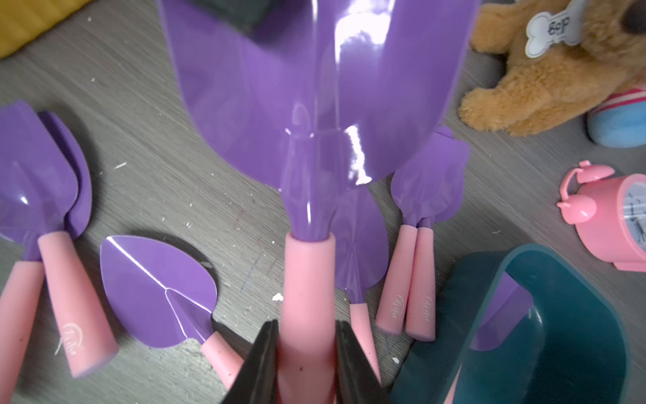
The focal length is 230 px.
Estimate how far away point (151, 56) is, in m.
0.222
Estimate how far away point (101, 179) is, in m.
0.201
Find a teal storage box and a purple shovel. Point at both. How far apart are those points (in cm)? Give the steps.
Teal storage box: at (562, 359), depth ≈ 24.7 cm
Purple shovel: at (427, 187), depth ≈ 24.4 cm
Offset in the image plane ≈ 23.0 cm
Depth offset = 24.7 − 24.4 = 0.3 cm
Distance = √(offset in the image plane² + depth offset²) = √(23.0² + 0.3²) = 23.0 cm
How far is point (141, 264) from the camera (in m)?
0.190
